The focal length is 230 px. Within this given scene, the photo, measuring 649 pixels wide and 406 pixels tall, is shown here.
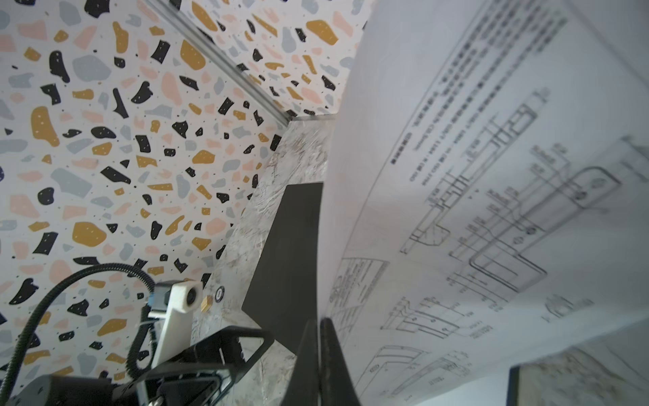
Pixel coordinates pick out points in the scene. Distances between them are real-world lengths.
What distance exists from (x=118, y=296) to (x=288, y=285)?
52.4 cm

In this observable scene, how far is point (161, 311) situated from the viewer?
0.882 ft

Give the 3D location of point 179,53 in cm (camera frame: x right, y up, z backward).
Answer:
(-36.4, 35.9, -59.3)

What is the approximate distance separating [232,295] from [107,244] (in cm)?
35.0

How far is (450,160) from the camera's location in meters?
0.087

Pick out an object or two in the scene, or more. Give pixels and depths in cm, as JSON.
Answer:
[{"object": "drawing sheet", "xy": [492, 210], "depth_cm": 10.1}]

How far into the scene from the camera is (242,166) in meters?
0.753

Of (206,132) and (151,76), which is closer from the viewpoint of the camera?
(151,76)

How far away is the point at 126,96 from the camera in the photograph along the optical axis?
1.811ft

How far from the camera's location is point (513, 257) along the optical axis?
11.5cm

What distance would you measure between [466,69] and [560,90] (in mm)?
30

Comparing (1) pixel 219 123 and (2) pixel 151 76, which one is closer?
(2) pixel 151 76

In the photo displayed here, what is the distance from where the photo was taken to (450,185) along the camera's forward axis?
93 millimetres

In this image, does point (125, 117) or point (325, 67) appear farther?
point (125, 117)

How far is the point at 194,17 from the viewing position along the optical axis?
0.547 meters

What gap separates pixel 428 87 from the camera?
0.239 ft

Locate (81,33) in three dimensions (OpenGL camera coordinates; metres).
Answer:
(-0.511, 0.336, -0.487)

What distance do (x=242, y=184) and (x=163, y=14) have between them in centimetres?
44.5
